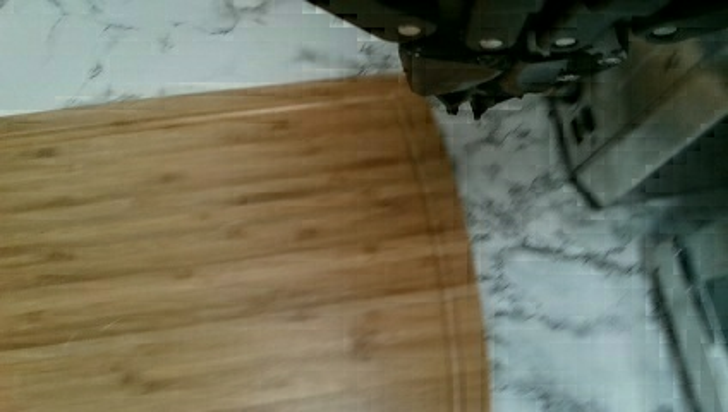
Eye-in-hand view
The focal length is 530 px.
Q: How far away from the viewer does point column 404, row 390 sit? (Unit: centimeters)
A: Close to 32.5 cm.
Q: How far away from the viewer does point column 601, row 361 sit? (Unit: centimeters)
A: Close to 35.0 cm.
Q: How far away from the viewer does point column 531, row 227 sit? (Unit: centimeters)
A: Close to 37.4 cm.
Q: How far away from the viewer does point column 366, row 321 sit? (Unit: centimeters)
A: Close to 33.5 cm.
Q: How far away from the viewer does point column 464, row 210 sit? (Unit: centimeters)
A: Close to 37.6 cm.
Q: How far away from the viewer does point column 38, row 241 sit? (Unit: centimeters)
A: Close to 34.4 cm.
